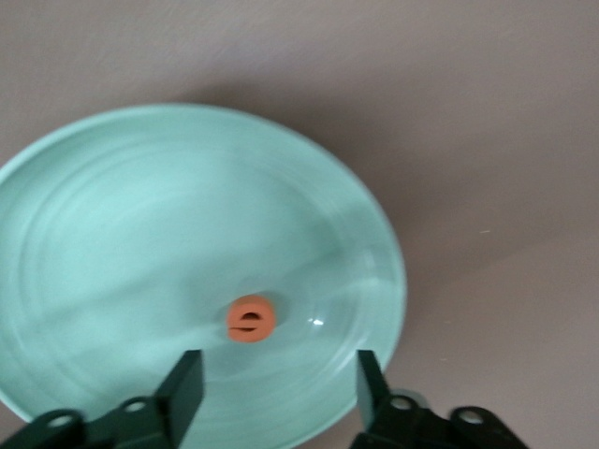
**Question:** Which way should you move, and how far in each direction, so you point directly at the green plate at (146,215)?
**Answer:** 0.061 meters to the left, then 0.068 meters up.

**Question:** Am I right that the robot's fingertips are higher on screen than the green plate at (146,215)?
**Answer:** No.

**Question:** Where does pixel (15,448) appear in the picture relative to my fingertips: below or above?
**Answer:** Below.

